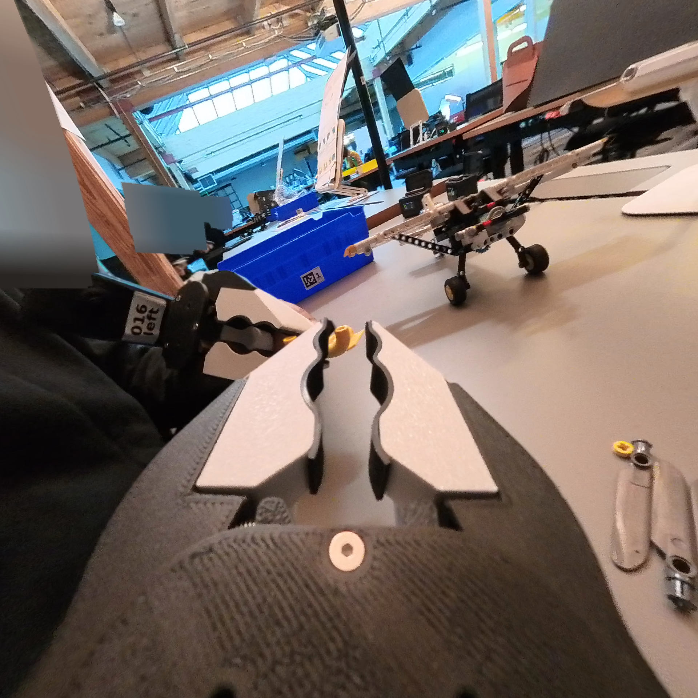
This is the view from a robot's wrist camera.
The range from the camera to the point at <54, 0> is 3164 millimeters.
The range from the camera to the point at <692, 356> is 182 millimeters.
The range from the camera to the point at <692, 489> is 129 millimeters.
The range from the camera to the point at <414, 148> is 2471 millimeters.
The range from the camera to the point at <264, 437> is 75 millimeters.
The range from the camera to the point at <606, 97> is 321 millimeters.
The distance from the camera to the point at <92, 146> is 4885 millimeters.
